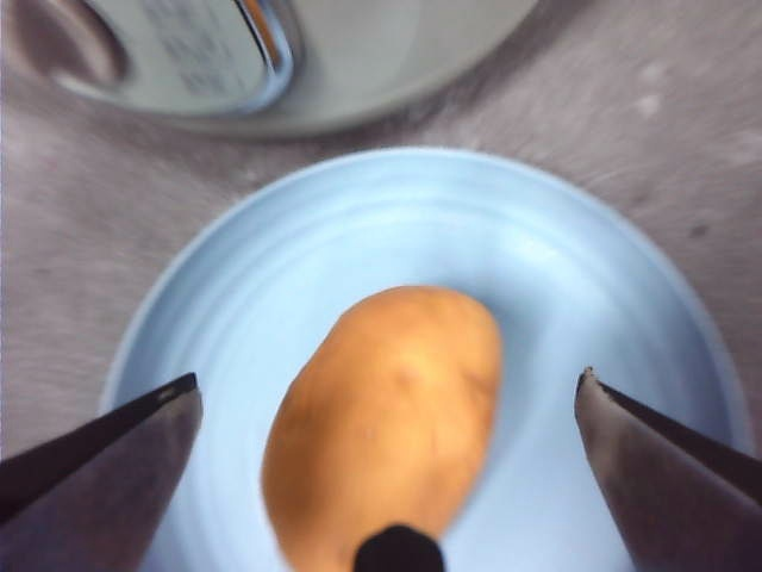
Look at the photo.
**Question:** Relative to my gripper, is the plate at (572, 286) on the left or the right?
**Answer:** right

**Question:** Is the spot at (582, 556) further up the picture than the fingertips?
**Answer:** no

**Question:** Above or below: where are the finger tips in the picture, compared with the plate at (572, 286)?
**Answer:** below

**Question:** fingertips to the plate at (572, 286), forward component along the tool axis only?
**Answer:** approx. 66 millimetres

